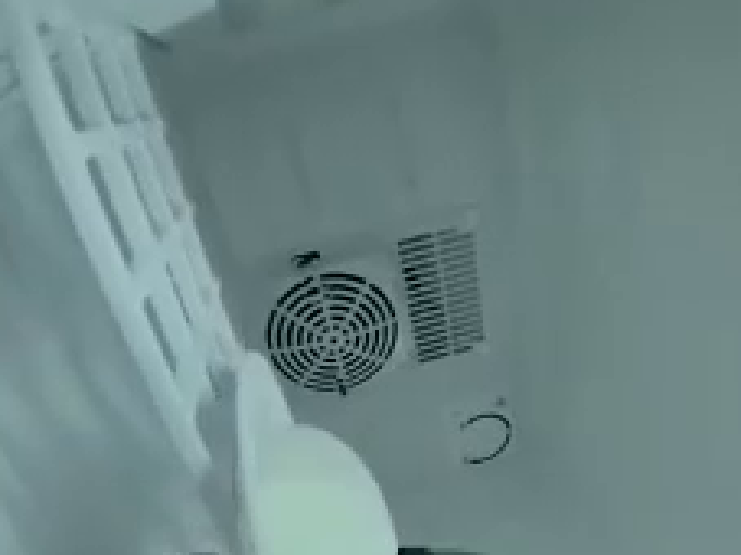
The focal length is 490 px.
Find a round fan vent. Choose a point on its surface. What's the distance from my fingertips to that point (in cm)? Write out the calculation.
Where the fingertips would meet: at (352, 548), depth ≈ 11.0 cm
Round fan vent: at (331, 331), depth ≈ 28.6 cm
Ahead = object depth - fingertip depth = 28.6 - 11.0 = 17.6 cm
Right of the fingertips ≈ -0.1 cm
Down from the fingertips ≈ -4.8 cm
Distance = sqrt(ahead^2 + right^2 + down^2) = sqrt(17.6^2 + (-0.1)^2 + (-4.8)^2) = 18.2 cm
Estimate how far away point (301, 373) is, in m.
0.300
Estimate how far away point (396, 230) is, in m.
0.274
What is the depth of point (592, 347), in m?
0.288
